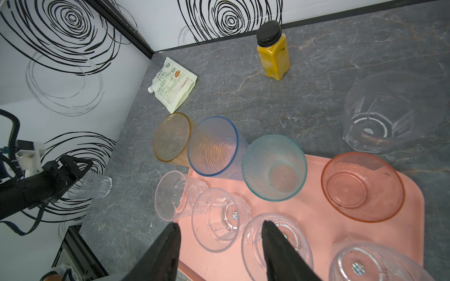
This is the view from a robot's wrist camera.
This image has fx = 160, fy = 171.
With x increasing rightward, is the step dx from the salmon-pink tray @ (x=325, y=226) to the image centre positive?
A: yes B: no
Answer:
B: no
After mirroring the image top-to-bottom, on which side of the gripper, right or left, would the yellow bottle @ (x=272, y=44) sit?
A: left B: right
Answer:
B: right
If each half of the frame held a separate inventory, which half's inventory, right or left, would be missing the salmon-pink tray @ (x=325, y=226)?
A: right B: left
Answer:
B: left
